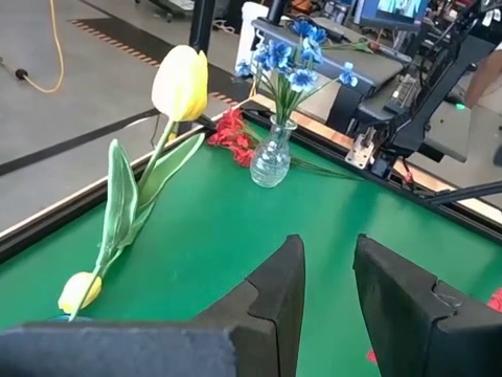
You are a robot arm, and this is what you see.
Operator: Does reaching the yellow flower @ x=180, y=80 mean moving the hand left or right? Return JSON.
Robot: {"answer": "left"}
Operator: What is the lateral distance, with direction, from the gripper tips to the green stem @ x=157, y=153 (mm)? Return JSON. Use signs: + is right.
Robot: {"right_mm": -105}
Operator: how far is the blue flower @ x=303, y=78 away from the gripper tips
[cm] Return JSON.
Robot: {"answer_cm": 35.9}
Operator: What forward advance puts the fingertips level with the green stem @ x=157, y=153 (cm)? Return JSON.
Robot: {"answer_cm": 12.1}
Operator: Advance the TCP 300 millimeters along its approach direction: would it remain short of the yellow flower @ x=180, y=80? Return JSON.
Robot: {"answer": false}
